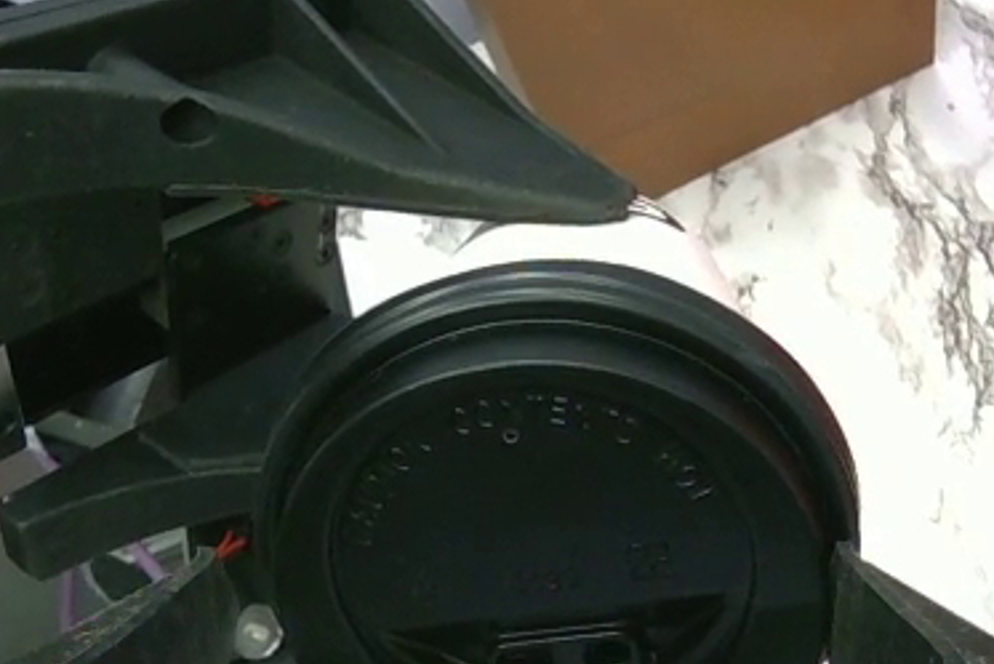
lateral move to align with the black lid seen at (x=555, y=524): right by 0.2 inches
